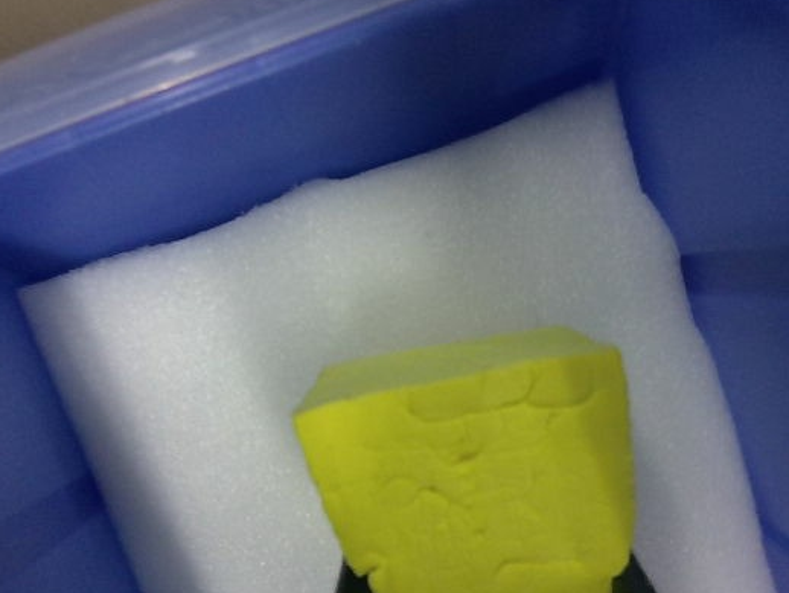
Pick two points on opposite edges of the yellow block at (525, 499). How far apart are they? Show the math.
True span ≈ 5.7 cm
Edges: (340, 540), (631, 477)
Span in the image = sqrt((631 - 340)^2 + (540 - 477)^2) = 298 px
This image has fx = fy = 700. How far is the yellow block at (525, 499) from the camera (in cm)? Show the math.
Depth = focal length * true span / span in the image = 700 * 5.7 / 298 = 13.4 cm
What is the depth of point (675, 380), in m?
0.195
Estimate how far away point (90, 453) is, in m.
0.193
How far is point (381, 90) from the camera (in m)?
0.165
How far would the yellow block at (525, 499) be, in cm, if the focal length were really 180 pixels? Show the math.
Depth = focal length * true span / span in the image = 180 * 5.7 / 298 = 3.4 cm
